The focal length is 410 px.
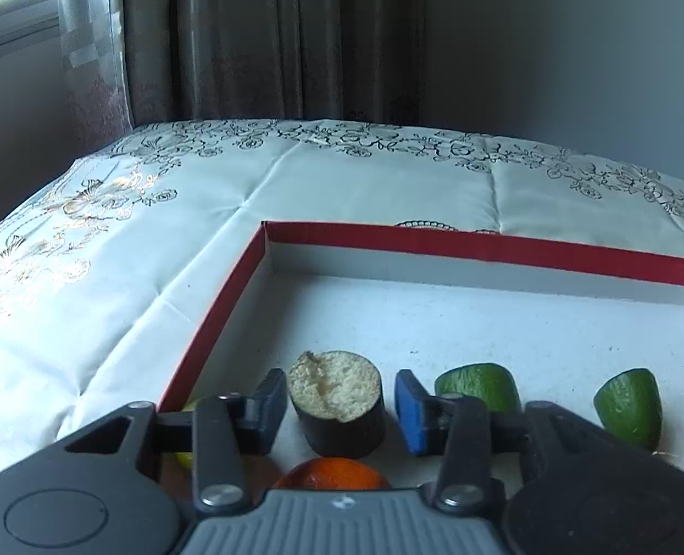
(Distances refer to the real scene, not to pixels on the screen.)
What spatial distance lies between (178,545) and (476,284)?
216 millimetres

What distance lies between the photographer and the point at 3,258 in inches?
10.93

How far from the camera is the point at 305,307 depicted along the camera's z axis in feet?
0.74

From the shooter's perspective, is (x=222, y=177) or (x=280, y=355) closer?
(x=280, y=355)

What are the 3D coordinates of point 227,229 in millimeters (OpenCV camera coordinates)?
(-85, -36, 297)

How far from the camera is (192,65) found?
0.56 metres

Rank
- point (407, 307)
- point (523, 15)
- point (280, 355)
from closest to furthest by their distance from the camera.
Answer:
1. point (280, 355)
2. point (407, 307)
3. point (523, 15)

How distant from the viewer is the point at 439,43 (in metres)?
1.01

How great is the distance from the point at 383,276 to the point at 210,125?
1.303 feet

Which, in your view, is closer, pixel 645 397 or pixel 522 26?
pixel 645 397

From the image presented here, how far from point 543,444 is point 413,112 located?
48.79 inches

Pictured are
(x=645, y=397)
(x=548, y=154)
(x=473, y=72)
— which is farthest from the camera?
(x=473, y=72)

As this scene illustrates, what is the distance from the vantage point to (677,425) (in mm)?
150

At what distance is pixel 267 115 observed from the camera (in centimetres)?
73.9

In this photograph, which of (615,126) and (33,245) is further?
(615,126)

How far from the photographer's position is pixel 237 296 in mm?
205

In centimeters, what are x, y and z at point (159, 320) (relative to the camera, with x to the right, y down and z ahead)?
(-10.7, 2.5, 22.2)

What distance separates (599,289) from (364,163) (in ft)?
0.79

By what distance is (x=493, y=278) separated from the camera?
230 millimetres

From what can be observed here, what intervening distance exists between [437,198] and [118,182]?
12.57 inches

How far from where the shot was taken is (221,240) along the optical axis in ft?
0.93

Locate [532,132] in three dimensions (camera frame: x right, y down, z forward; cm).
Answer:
(52.3, -40.0, 98.9)

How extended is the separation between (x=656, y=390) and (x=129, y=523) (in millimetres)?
199
